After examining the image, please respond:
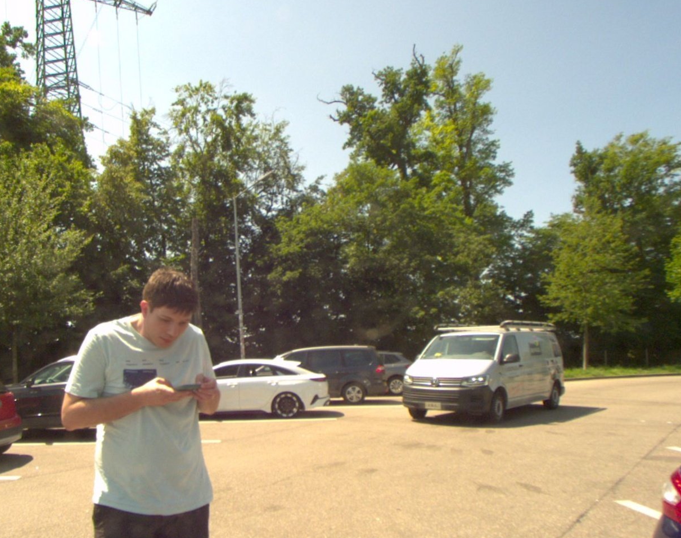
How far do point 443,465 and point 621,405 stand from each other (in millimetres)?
9731

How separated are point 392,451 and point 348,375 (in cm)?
630

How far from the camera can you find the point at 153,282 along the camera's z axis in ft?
75.3

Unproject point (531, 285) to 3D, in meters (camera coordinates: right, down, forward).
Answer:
(12.15, 1.38, 37.63)

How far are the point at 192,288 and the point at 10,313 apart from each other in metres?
12.7

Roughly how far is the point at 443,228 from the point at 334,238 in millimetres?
6746

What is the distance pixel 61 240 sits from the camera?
648 inches

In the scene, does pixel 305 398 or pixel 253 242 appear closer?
pixel 305 398

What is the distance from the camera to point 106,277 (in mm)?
21698

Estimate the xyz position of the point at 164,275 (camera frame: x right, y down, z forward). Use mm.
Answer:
(-8602, 234, 24003)

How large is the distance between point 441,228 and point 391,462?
25.3m

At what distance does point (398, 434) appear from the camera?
395 inches

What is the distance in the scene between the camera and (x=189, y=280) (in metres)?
27.4

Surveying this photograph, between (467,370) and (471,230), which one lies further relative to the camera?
(471,230)

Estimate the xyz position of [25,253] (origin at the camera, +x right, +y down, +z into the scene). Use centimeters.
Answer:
(-1044, -65, 1561)

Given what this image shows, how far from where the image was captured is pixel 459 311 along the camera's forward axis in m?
31.2

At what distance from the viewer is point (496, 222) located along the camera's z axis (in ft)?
123

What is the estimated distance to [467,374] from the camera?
10717 millimetres

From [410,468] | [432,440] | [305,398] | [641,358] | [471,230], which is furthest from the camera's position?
[641,358]

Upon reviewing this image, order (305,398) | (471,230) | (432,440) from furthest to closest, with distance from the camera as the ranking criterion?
(471,230)
(305,398)
(432,440)

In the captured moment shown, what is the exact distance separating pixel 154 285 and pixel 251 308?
633 centimetres

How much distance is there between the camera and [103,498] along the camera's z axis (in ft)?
5.27

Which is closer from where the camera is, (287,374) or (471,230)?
(287,374)
